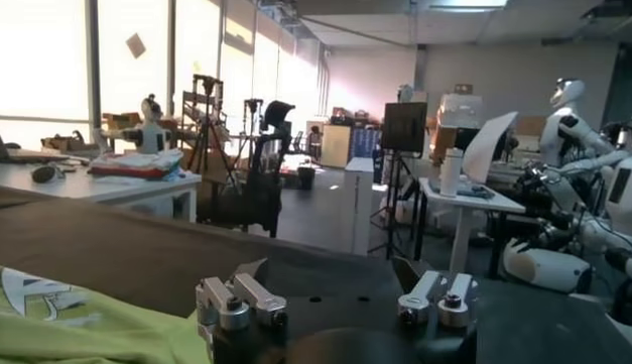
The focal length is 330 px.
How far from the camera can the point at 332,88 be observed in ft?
25.18

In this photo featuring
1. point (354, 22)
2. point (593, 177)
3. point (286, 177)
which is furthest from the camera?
point (354, 22)

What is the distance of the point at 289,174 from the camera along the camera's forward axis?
5.54m

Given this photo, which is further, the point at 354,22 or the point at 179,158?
the point at 354,22

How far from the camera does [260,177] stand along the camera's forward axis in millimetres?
2149

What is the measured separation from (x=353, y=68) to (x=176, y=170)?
6.82 m

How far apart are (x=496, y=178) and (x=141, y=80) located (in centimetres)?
467.2

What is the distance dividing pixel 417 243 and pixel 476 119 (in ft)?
17.52

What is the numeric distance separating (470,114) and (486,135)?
4629mm

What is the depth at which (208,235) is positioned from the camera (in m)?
0.71

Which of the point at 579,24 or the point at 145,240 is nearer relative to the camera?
the point at 145,240

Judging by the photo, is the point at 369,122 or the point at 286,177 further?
the point at 369,122

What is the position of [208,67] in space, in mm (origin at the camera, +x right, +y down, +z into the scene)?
(-1972, -2097, 6075)

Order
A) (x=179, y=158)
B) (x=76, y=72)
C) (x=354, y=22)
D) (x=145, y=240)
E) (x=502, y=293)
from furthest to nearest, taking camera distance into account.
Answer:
(x=354, y=22)
(x=76, y=72)
(x=179, y=158)
(x=145, y=240)
(x=502, y=293)

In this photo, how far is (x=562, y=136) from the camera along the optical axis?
2.38m

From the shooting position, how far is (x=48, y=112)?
11.598 ft

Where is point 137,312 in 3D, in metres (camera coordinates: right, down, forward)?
(-0.211, 0.154, 0.388)

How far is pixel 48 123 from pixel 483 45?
7.70m

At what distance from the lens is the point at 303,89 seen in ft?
25.39

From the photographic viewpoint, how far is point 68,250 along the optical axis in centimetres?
58.5

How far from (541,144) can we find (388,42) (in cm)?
551.6

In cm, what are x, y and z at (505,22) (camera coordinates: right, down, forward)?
(356.8, -299.3, 622.5)

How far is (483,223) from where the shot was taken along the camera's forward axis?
3.69 meters
